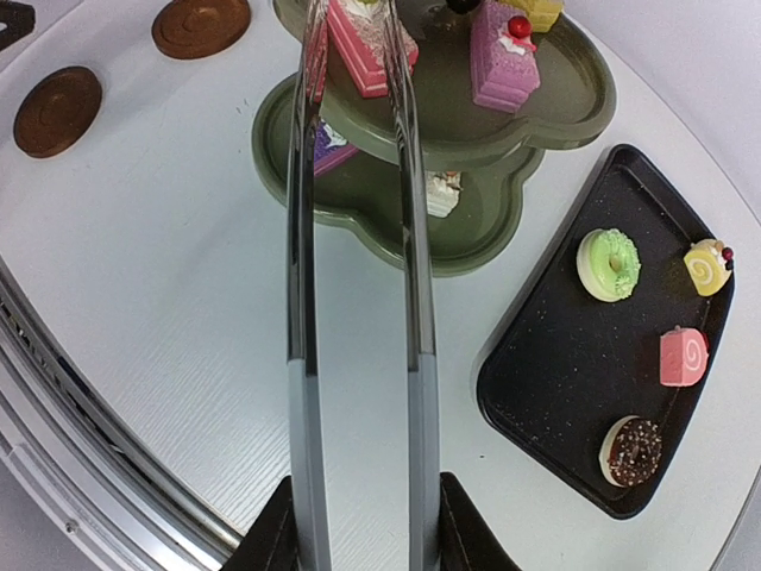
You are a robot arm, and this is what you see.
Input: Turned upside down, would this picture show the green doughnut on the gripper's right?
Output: No.
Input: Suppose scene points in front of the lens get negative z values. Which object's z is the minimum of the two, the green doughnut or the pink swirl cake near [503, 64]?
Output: The green doughnut.
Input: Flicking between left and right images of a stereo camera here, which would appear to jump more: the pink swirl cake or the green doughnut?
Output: The pink swirl cake.
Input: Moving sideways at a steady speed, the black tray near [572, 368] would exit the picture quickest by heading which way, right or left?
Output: Right.
